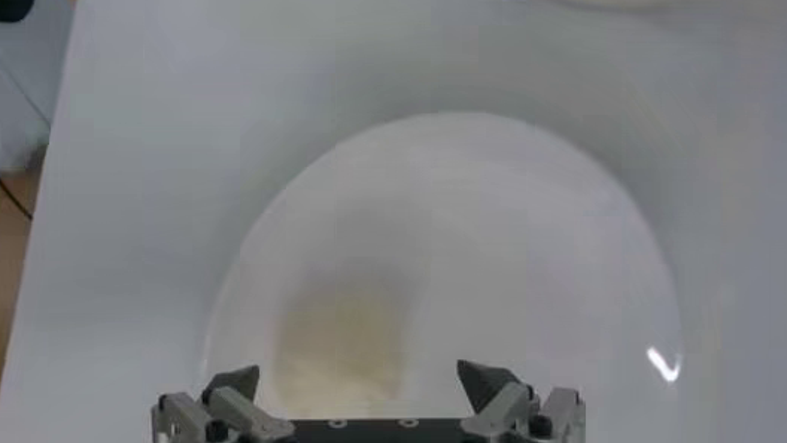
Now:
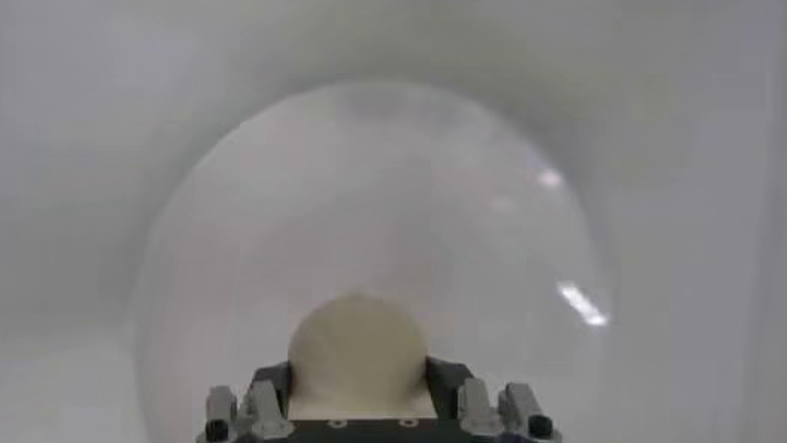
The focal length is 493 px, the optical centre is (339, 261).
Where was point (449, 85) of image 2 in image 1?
[543, 120]
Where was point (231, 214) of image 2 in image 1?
[318, 233]
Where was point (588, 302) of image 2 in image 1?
[663, 355]
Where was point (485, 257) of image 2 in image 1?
[563, 299]
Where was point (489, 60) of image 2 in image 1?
[586, 98]
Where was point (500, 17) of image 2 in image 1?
[601, 54]
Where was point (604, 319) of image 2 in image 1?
[677, 375]
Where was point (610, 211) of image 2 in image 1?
[692, 262]
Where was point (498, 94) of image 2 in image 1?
[592, 134]
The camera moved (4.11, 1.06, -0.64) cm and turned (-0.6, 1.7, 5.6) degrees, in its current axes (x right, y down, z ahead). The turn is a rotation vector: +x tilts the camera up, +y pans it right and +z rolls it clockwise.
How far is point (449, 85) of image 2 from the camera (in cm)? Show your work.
Same point in image 1: (543, 120)
Lens distortion: small
With the camera's turn undone = (543, 120) rotated by (0.6, -1.7, -5.6) degrees = (512, 98)
Shift in x = 512 − 449 = 63 px
Pixels from centre = 512 − 339 = 173 px
Depth = (focal length × move right − pixels from centre × move ahead) ÷ shift = (493 × 4.11 − 173 × (-0.64)) ÷ 63 = (2026.23 − (-110.72)) ÷ 63 = 2136.95 ÷ 63 = 33.9 cm
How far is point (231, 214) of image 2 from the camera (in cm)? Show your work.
Same point in image 1: (318, 233)
Lens distortion: small
With the camera's turn undone = (318, 233) rotated by (0.6, -1.7, -5.6) degrees = (300, 231)
Shift in x = 300 − 231 = 69 px
Pixels from centre = 300 − 339 = -39 px
Depth = (focal length × move right − pixels from centre × move ahead) ÷ shift = (493 × 4.11 − (-39) × (-0.64)) ÷ 69 = (2026.23 − 24.96) ÷ 69 = 2001.27 ÷ 69 = 29.0 cm
